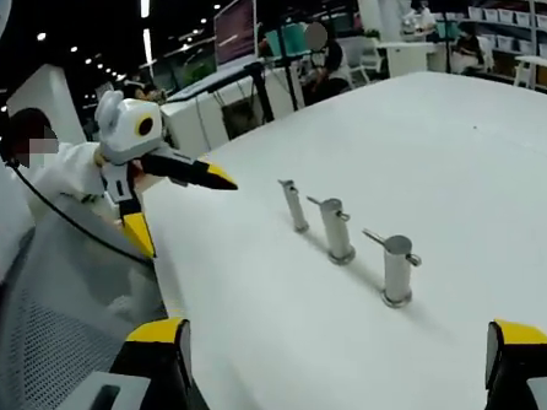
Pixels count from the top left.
The surface at (520, 59) or the surface at (270, 244), which one's closer? Return JSON. Answer: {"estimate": "surface at (270, 244)"}
Depth to the surface at (384, 59), please. Give it in inches. Return JSON. Answer: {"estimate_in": 117.4}
Please tell me the depth of the surface at (491, 61) as seen from the camera. Give it in inches. Return JSON. Answer: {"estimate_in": 109.1}
How much depth separates the surface at (391, 266) from the surface at (324, 238) in inches? Return JSON. Answer: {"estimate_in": 4.5}
Please report the distance between the lens and the surface at (325, 251). Give it in inches. Return JSON. Answer: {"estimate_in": 10.3}
